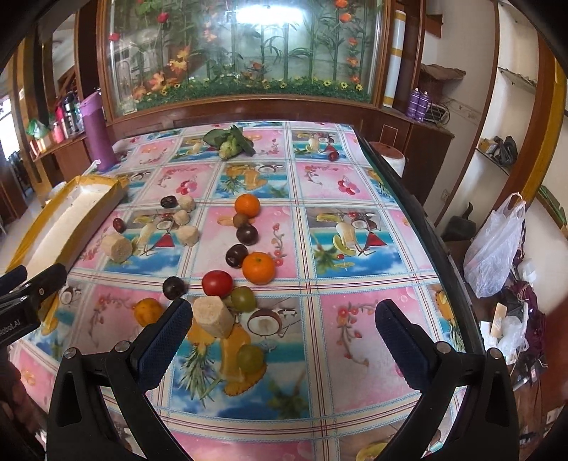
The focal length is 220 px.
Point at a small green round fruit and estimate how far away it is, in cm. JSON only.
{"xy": [243, 298], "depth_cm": 20.1}
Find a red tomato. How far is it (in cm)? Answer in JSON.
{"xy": [216, 282], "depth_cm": 20.4}
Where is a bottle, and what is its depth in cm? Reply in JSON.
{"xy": [413, 101], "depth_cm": 99.9}
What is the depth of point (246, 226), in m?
0.265
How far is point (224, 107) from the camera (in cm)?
108.9
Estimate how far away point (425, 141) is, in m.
1.103
